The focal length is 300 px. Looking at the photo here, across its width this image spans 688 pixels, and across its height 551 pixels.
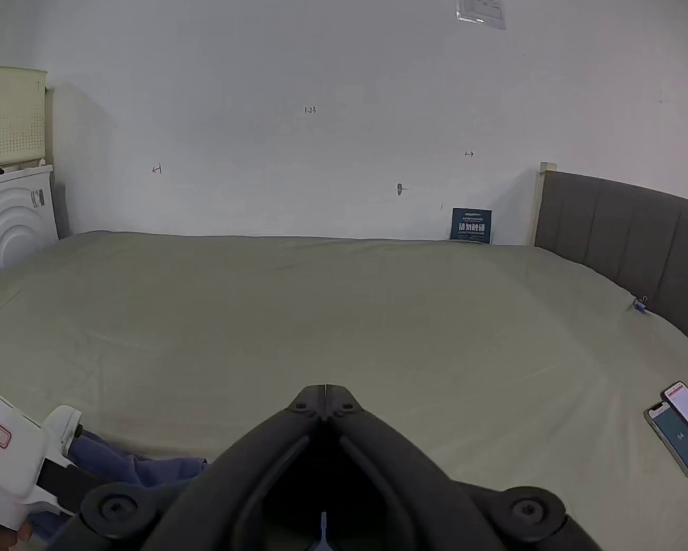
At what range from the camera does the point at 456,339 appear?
0.471 m

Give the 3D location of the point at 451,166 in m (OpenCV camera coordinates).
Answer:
(0.414, -0.409, 1.040)

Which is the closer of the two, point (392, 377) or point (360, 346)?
point (392, 377)

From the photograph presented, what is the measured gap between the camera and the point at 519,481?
22.7cm

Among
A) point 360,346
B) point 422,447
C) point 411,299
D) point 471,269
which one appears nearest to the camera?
point 422,447

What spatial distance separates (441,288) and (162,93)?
48.11 inches

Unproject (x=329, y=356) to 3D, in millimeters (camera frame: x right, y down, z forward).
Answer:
(-20, 118, 427)

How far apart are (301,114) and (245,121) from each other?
21.0 centimetres

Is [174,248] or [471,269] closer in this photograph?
[471,269]

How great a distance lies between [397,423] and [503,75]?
49.38 inches

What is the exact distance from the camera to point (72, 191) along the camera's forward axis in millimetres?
1010

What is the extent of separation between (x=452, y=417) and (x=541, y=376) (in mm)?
175

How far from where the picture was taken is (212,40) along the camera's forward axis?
2.700ft

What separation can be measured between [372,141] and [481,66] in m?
0.548

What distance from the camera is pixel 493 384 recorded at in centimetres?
36.7

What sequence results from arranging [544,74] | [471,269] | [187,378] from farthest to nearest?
[544,74] → [471,269] → [187,378]

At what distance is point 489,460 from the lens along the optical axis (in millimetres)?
258

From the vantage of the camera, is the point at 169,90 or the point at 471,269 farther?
the point at 169,90

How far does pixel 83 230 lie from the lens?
1086 mm

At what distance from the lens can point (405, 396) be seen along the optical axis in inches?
13.98

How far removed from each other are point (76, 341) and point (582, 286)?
1.107m

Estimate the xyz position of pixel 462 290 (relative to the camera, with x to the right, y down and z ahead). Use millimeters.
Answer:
(272, 36, 656)

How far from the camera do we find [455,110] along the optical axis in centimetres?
96.1
